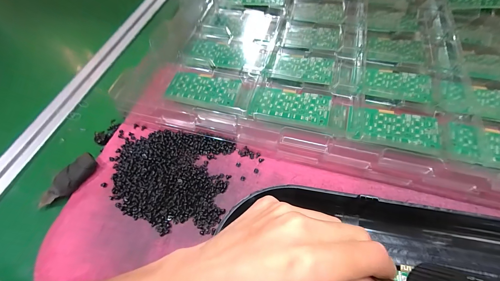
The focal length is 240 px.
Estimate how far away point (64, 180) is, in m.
0.26
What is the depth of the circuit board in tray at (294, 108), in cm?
29.5
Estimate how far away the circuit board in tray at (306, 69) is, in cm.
32.6
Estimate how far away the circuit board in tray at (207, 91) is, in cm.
31.4
